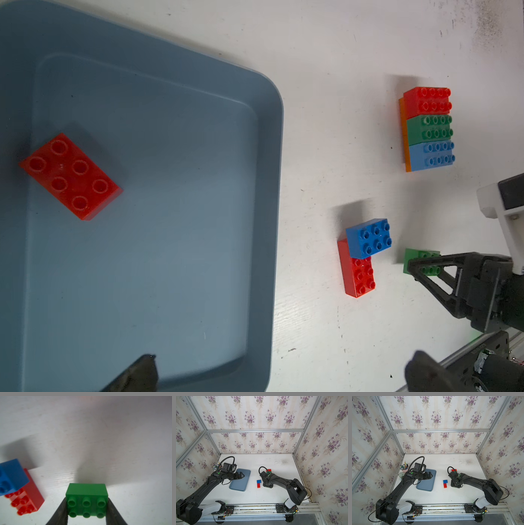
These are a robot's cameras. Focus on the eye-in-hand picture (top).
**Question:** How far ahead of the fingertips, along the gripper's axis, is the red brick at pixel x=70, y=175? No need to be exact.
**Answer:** Looks like 11 centimeters.

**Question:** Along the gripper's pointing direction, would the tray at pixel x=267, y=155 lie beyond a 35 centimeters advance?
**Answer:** No

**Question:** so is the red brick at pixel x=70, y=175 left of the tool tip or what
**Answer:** Yes

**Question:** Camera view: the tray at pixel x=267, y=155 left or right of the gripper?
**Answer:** Hmm, left.

